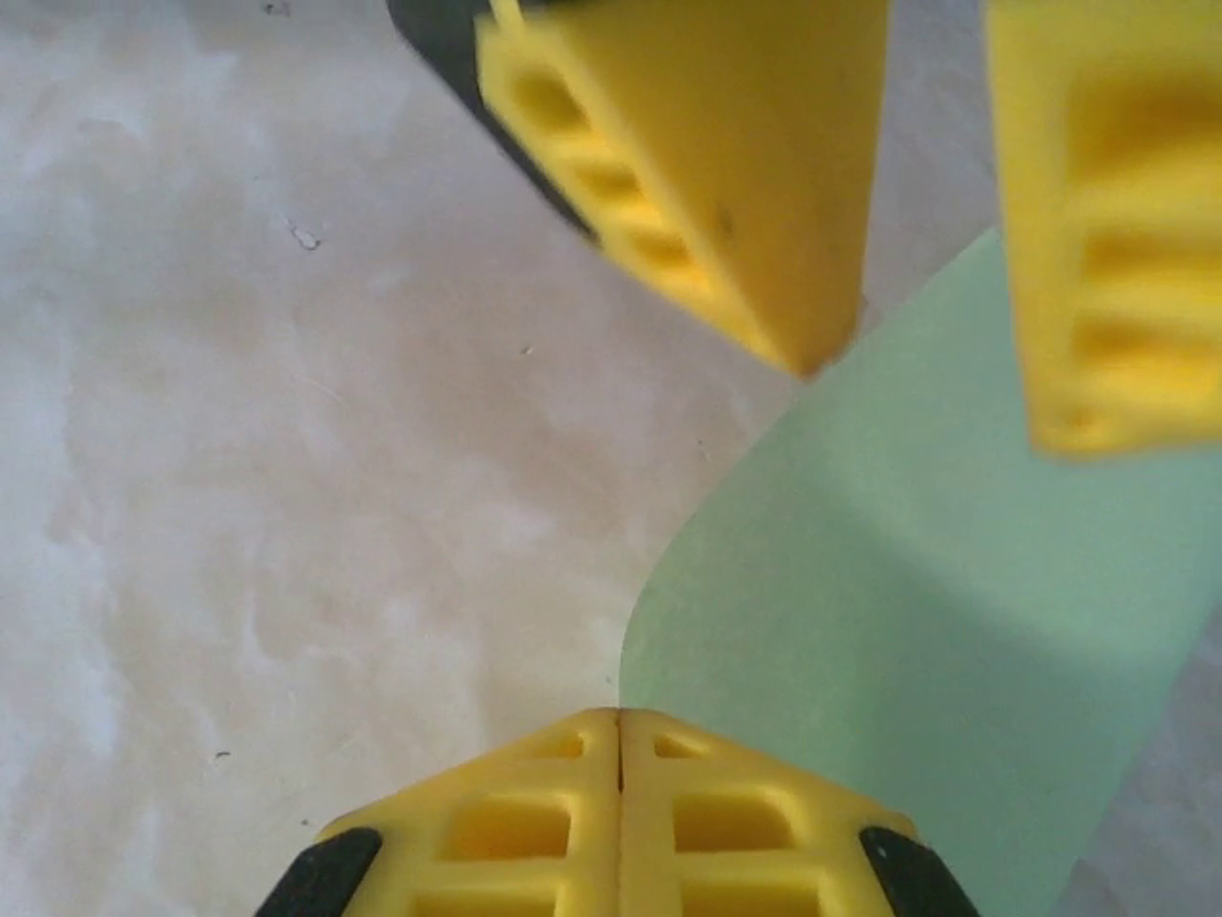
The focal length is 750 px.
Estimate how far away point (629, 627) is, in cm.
13.9
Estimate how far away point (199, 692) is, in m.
0.117
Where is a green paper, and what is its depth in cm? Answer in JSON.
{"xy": [940, 616], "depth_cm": 15.4}
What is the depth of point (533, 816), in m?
0.072
